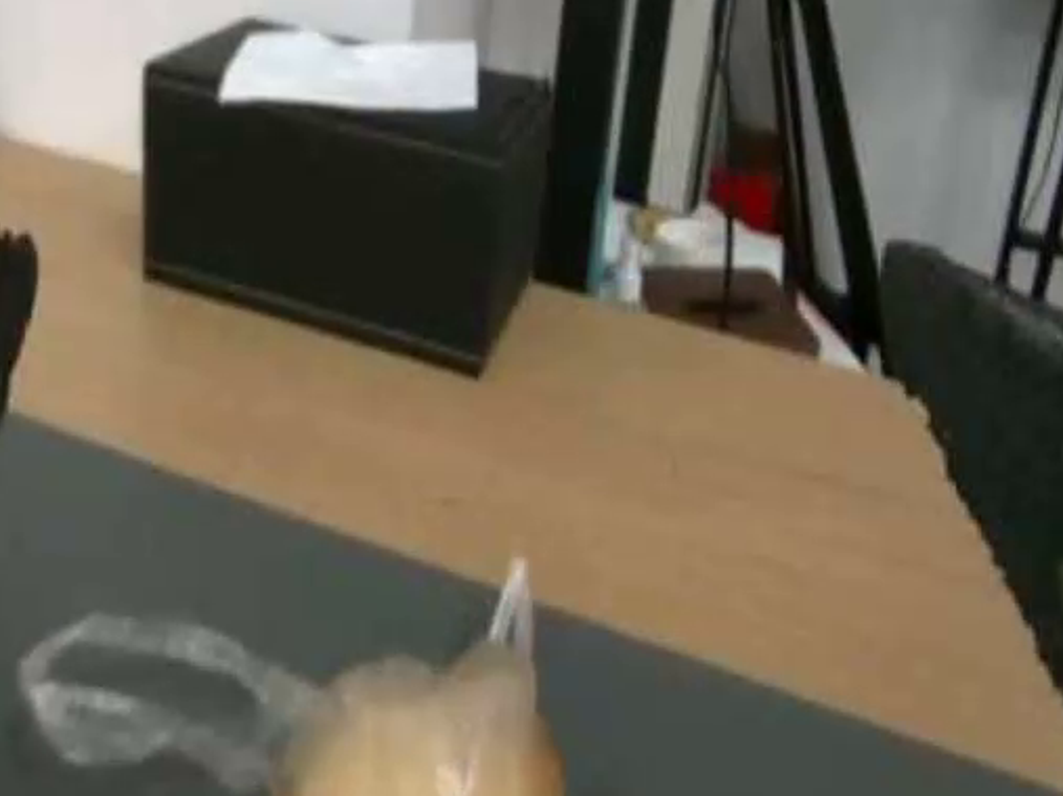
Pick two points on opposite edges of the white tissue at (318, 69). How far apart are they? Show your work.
True span ≈ 12.9 cm
Edges: (226, 65), (475, 77)
Apparent span = √((475 − 226)² + (77 − 65)²) = 249 px
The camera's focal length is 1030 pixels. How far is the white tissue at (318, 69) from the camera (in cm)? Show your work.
Depth = focal length × true span ÷ apparent span = 1030 × 12.9 ÷ 249 = 53.4 cm
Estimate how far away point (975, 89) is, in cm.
256.4
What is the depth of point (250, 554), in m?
0.395
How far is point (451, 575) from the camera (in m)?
0.393
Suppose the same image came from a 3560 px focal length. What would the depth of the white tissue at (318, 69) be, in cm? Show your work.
Depth = focal length × true span ÷ apparent span = 3560 × 12.9 ÷ 249 = 184.4 cm
